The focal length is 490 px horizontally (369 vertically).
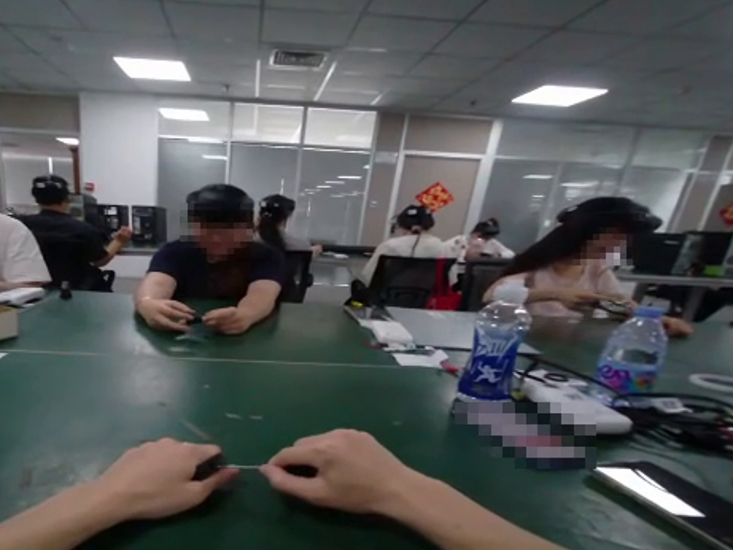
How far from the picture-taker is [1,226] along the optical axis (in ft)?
4.509

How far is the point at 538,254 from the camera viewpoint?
6.051ft

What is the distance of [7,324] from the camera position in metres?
0.770

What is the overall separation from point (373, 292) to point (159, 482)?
2682mm

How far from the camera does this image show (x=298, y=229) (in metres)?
5.825

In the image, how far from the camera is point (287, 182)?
5.631 m

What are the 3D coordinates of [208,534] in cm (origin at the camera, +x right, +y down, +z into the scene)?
(-11.5, 25.8, 32.4)

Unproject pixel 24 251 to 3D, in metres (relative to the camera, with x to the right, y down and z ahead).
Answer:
(-1.055, -0.107, 1.391)

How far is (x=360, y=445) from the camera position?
39.0 centimetres

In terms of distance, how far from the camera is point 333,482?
36.0 centimetres

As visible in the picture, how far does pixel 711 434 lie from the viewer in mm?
683

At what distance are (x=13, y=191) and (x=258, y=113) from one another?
372.3 cm

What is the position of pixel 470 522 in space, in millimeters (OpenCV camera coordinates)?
(74, 231, 341)

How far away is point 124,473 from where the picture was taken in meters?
0.325
